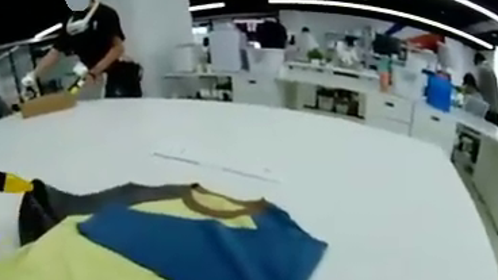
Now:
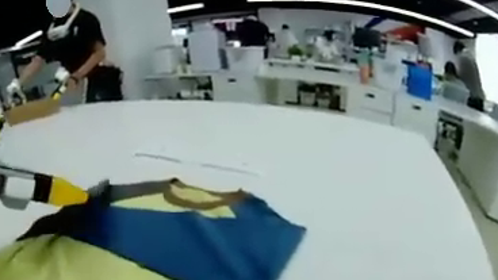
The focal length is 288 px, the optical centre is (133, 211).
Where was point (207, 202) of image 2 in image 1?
[228, 210]
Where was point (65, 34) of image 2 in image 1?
[84, 28]
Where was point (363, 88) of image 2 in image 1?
[382, 96]
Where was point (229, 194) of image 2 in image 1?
[251, 202]
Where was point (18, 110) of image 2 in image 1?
[32, 103]
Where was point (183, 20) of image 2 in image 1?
[204, 19]
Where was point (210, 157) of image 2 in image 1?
[230, 161]
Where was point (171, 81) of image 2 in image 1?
[191, 80]
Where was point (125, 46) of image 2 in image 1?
[145, 42]
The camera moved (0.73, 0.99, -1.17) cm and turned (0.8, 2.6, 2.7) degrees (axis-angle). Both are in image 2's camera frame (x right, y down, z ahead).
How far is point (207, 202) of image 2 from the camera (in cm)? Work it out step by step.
Same point in image 1: (228, 210)
Lens distortion: small
Without the rotation = (228, 210) rotated by (-0.8, -2.6, -2.7) degrees = (214, 210)
Disparity in y = 210 − 202 = 8 px, too small to triangulate
Depth by eye ≈ 40.4 cm
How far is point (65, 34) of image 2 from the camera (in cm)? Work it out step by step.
Same point in image 1: (84, 28)
Lens distortion: too large to triangulate
Depth by eye ≈ 140.3 cm
